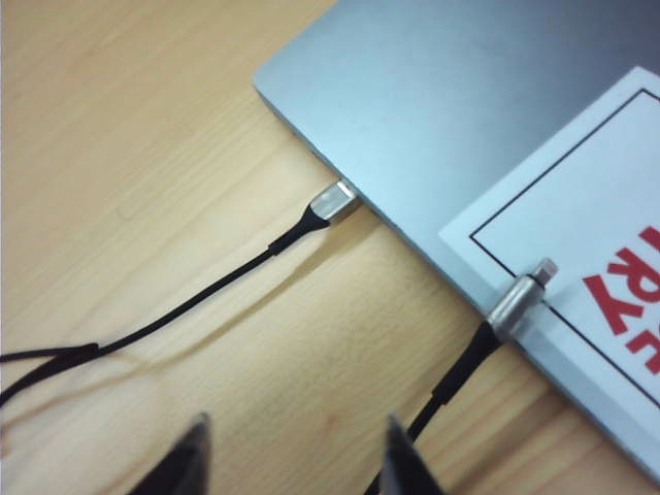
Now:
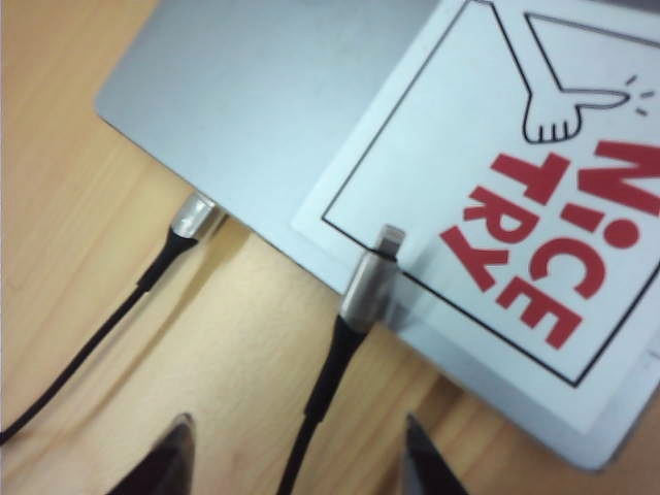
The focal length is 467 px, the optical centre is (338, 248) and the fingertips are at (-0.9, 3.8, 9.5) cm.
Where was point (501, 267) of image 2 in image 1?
[634, 319]
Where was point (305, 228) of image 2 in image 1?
[452, 241]
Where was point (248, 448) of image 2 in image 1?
[343, 413]
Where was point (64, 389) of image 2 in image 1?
[166, 325]
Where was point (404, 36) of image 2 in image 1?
[575, 102]
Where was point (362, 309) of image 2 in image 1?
[508, 323]
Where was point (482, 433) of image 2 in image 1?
[572, 449]
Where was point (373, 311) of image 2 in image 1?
[516, 327]
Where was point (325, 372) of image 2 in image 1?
[459, 366]
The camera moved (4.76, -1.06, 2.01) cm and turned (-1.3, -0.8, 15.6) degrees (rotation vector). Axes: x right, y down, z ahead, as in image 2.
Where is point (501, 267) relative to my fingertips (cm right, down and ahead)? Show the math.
Same point in image 1: (634, 319)
Lens distortion: small
Without the rotation = (634, 319) rotated by (1.3, 0.8, -15.6) degrees = (650, 225)
Disparity in x = 650 - 501 = 149 px
Pixels from centre = 650 - 338 = 312 px
Depth = (focal length * move right - pixels from centre * move ahead) / disparity = (467 * 4.76 - 312 * 2.01) / 149 = (2222.92 - 627.12) / 149 = 1595.8 / 149 = 10.7 cm
Right of the camera = (x - centre x) * depth / focal length = (501 - 338) * 10.7 / 467 = 3.7 cm
Down from the camera = (y - centre y) * depth / focal length = (267 - 248) * 10.7 / 467 = 0.4 cm
From the fingertips = (right, down, depth) - fingertips = (3.7, 0.4, 10.7) - (-0.9, 3.8, 9.5) = (4.6, -3.4, 1.2) cm
Between the fingers? no
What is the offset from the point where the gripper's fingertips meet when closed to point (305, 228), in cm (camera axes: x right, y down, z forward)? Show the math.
Same point in image 1: (452, 241)
Lens distortion: small
Without the rotation = (452, 241) rotated by (1.3, 0.8, -15.6) degrees = (451, 199)
Disparity in x = 451 - 305 = 146 px
Pixels from centre = 451 - 338 = 113 px
Depth = (focal length * move right - pixels from centre * move ahead) / disparity = (467 * 4.76 - 113 * 2.01) / 146 = (2222.92 - 227.13) / 146 = 1995.79 / 146 = 13.7 cm
Right of the camera = (x - centre x) * depth / focal length = (305 - 338) * 13.7 / 467 = -1.0 cm
Down from the camera = (y - centre y) * depth / focal length = (228 - 248) * 13.7 / 467 = -0.6 cm
From the fingertips = (right, down, depth) - fingertips = (-1.0, -0.6, 13.7) - (-0.9, 3.8, 9.5) = (-0.1, -4.4, 4.2) cm
Between the fingers? no
